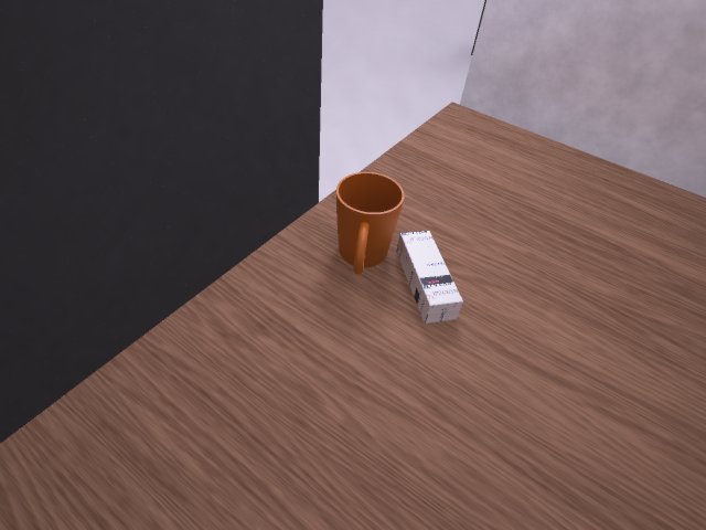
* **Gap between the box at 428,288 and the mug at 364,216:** 0.8 cm
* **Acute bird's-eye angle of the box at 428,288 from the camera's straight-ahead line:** 16°
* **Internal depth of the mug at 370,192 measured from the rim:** 8.2 cm
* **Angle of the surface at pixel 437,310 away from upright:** 1°
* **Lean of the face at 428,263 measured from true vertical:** 90°
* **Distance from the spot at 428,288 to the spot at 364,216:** 10.1 cm
